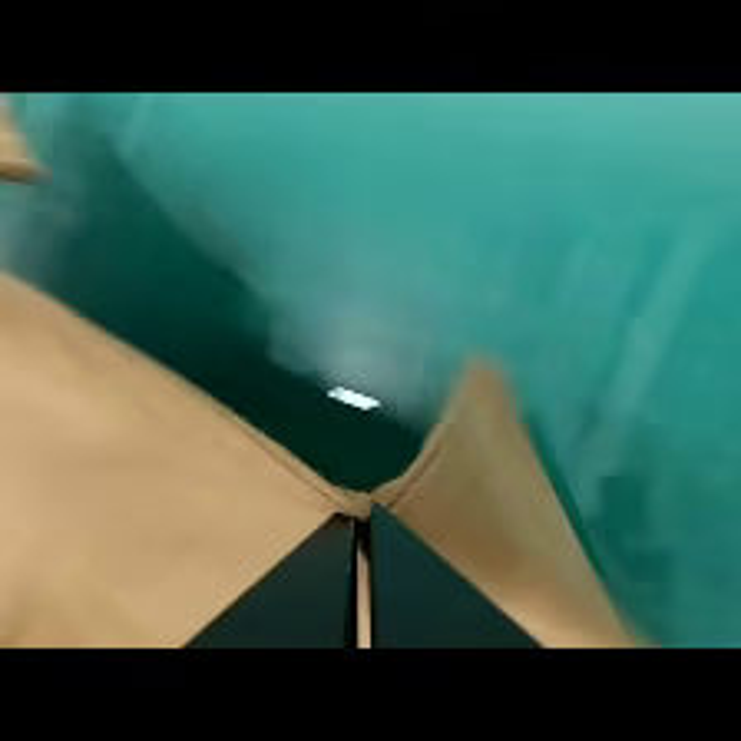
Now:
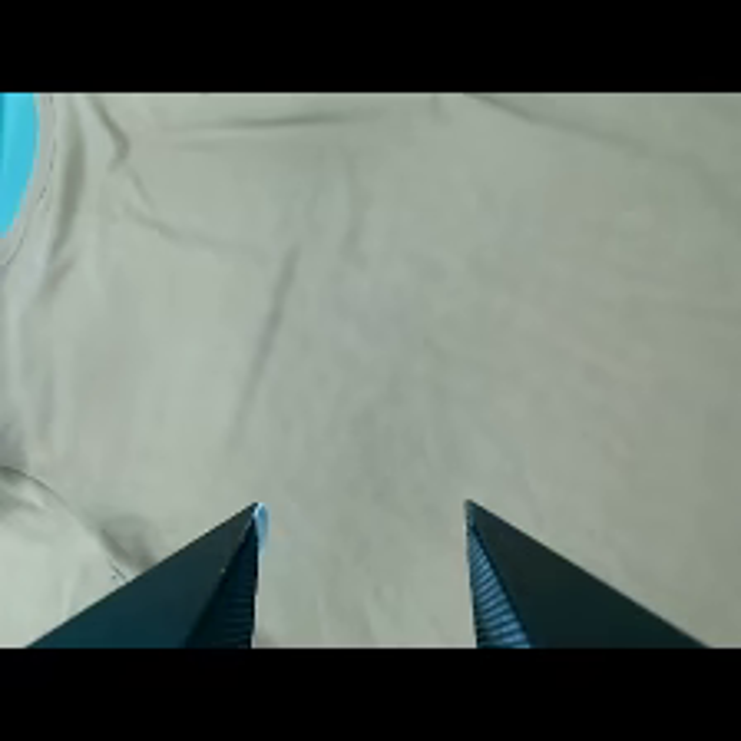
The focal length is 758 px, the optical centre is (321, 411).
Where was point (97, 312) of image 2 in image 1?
out of view
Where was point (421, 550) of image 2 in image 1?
out of view
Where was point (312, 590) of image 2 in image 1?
out of view
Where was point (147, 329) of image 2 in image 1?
out of view
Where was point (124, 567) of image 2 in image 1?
out of view
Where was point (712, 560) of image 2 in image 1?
out of view
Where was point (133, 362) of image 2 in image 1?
out of view
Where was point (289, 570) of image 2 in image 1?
out of view
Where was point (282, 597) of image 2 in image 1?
out of view
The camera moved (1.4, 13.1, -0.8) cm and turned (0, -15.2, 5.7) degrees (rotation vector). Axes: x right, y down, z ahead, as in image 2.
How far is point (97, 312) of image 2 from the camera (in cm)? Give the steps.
Match in image 1: out of view, so can't triangulate
Estimated depth: about 59.0 cm
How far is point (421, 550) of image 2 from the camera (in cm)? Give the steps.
Match in image 1: out of view, so can't triangulate
Estimated depth: about 40.9 cm
